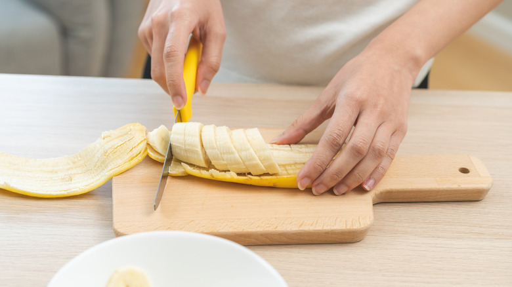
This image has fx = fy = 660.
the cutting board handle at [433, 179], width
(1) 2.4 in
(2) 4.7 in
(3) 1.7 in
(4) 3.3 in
3

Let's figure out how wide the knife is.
0.7 in

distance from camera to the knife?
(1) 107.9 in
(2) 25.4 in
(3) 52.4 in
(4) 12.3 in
2

